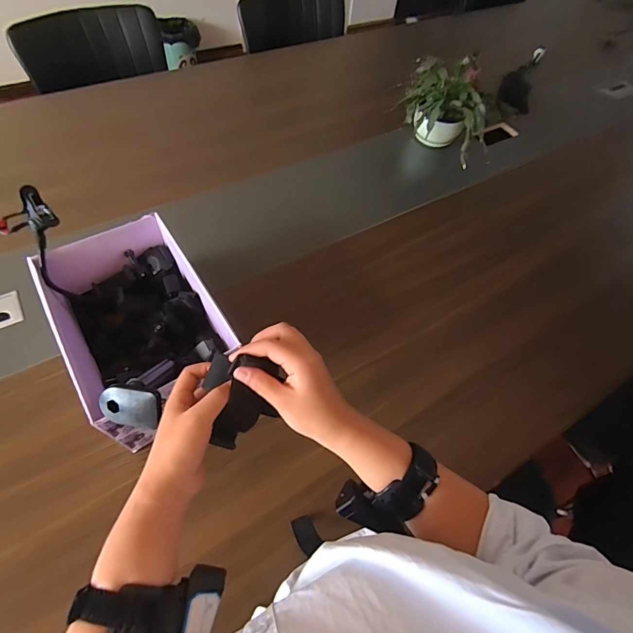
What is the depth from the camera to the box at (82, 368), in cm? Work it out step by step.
Opposite edges: (68, 243), (150, 442)
Real size across the line of sight ≈ 36.7 cm
Apparent size = √((150 − 68)² + (442 − 243)²) = 215 px
Focal length ≈ 380 px
Distance from the camera = focal length × real size ÷ apparent size = 380 × 36.7 ÷ 215 = 64.9 cm
